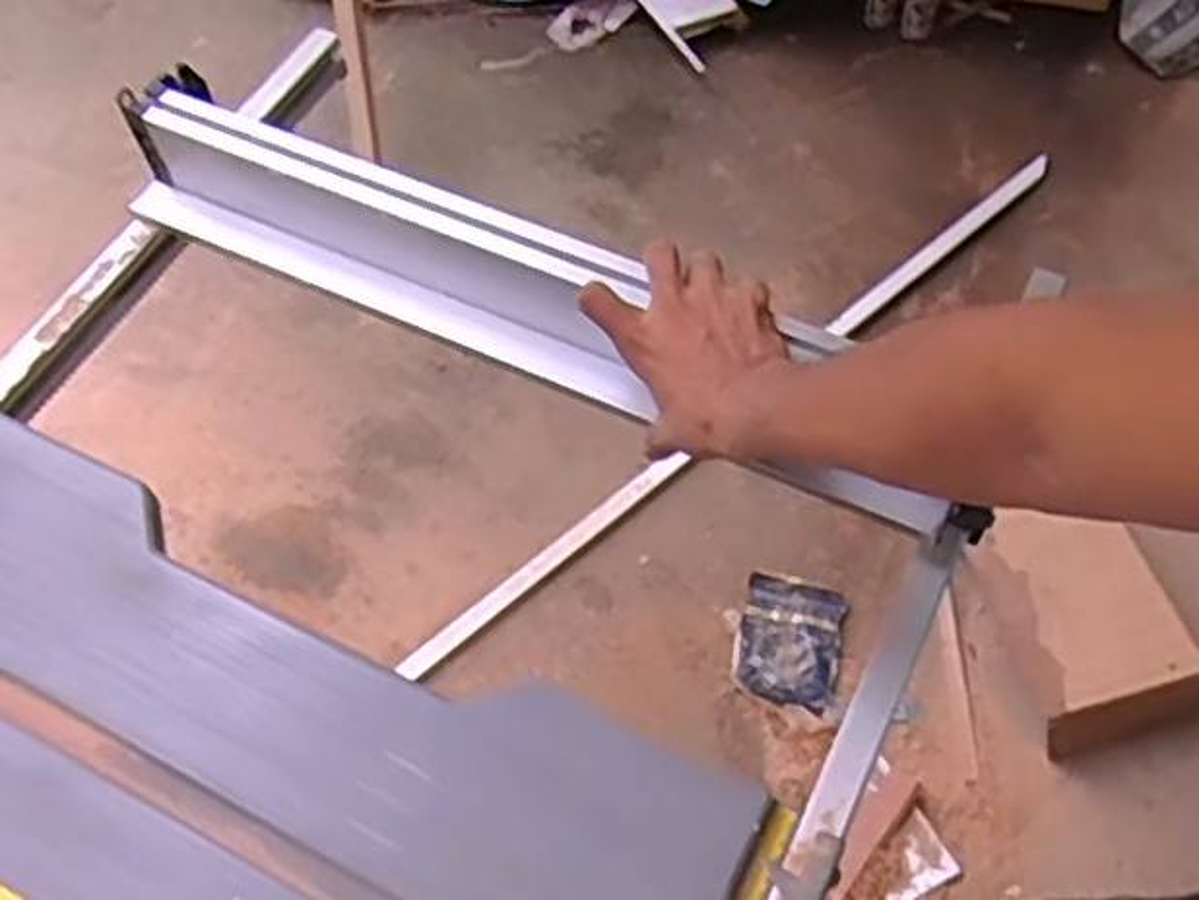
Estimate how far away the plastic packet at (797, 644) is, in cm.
162.4
